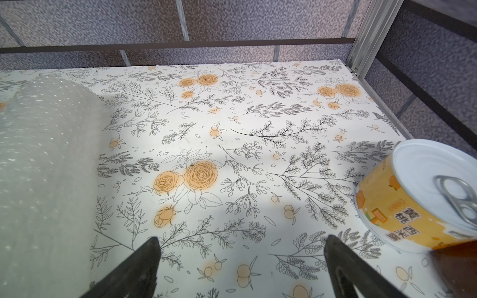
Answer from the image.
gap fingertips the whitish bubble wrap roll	21.8 cm.
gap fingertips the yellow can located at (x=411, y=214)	13.4 cm.
